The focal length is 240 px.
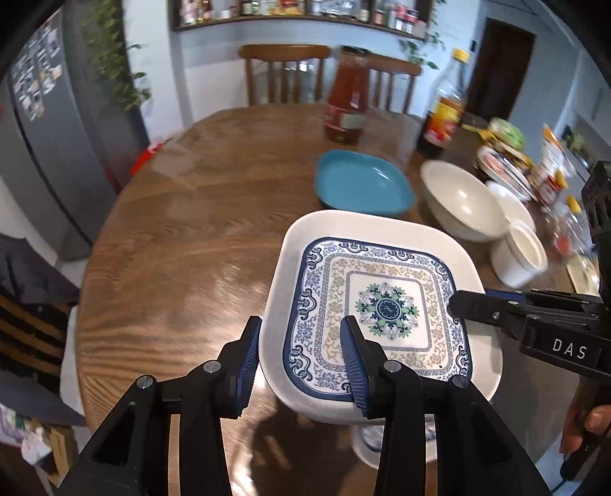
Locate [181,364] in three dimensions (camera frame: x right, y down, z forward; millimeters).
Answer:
(-110, 93, 176)

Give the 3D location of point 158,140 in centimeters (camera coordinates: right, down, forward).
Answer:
(-83.8, -69.4, 104.1)

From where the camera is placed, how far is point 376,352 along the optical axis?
0.286 ft

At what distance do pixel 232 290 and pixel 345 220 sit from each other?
0.13 metres

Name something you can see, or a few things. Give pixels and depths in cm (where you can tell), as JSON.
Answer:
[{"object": "teal rounded-square plate", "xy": [363, 183], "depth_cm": 31.5}, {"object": "large cream bowl", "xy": [462, 202], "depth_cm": 29.8}, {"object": "yellow cap", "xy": [461, 56]}, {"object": "round wooden table", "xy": [183, 237], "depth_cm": 25.4}, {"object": "red sauce jar", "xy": [346, 103], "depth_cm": 32.3}]

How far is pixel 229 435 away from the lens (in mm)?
147

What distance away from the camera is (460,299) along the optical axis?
0.433 ft

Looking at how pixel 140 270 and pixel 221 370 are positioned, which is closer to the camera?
pixel 221 370

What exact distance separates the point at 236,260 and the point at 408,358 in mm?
187

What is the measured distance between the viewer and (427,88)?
106.0 centimetres

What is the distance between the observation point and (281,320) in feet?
0.41

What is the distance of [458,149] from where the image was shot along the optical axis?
46.1 cm

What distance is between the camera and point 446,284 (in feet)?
0.52

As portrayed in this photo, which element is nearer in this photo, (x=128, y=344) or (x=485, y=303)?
(x=485, y=303)

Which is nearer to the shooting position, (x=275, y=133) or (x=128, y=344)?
(x=128, y=344)

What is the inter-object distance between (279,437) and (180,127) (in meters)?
1.39

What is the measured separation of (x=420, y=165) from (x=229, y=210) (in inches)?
13.63

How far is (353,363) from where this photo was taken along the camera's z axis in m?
0.09
